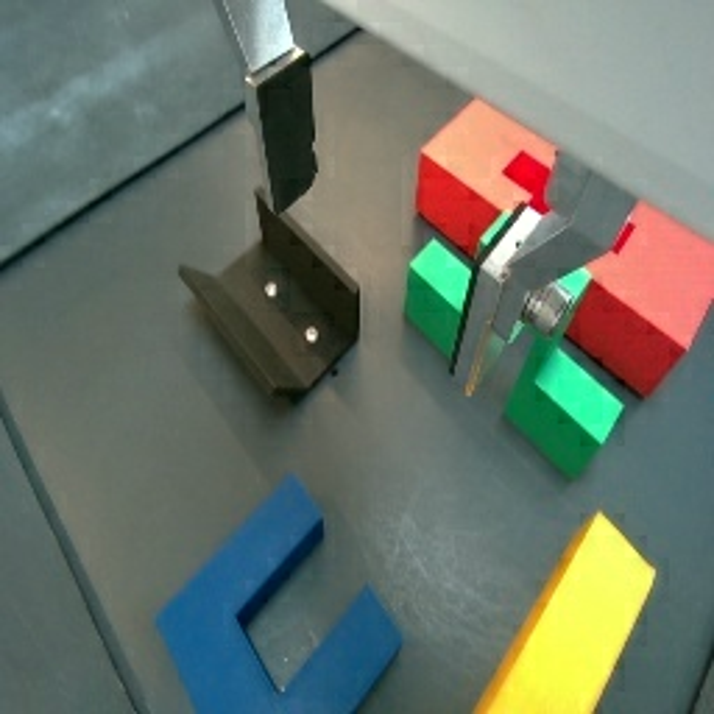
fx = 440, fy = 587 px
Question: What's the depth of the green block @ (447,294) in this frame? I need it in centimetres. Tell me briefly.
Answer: Its depth is about 32.1 cm.

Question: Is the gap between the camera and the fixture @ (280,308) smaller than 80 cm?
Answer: yes

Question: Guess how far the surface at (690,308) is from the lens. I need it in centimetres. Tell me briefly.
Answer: Depth: 30.3 cm.

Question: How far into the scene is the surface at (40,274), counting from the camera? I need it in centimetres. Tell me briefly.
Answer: About 38.9 cm.

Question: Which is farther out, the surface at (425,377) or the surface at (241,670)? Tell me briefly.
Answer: Looks like the surface at (425,377).

